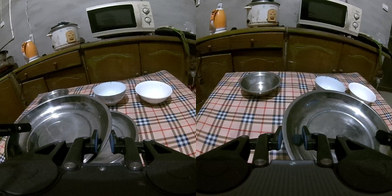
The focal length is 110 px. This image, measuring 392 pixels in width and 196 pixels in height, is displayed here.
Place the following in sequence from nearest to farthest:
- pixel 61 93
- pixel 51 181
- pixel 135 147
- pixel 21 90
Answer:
pixel 51 181 < pixel 135 147 < pixel 61 93 < pixel 21 90

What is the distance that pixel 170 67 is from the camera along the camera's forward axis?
0.67 meters

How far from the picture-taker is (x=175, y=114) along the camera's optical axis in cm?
32.3

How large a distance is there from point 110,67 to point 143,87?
0.37 metres

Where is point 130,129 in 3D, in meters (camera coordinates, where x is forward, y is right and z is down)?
(0.295, 0.092, 0.089)

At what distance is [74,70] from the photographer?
825mm

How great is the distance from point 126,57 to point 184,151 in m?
0.66

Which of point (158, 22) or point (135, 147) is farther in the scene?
point (158, 22)

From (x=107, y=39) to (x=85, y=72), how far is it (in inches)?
11.32

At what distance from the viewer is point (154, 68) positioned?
0.70m

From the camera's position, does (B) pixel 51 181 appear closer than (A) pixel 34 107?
Yes

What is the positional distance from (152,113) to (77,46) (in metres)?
0.65

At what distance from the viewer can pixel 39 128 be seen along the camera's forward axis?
201mm

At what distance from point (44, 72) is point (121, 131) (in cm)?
80.0

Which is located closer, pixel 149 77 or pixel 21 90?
pixel 149 77

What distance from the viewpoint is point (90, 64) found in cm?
77.9

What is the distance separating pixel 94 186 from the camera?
0.126ft

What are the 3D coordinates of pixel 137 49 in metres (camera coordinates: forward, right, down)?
(0.669, 0.259, -0.327)

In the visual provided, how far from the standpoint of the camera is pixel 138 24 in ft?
2.08

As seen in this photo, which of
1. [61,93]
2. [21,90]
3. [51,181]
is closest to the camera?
[51,181]

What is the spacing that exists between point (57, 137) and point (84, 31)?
1223 millimetres

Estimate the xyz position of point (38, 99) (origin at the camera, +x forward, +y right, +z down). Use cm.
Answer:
(68.2, -40.0, 0.3)

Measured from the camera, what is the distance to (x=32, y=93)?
0.99 metres
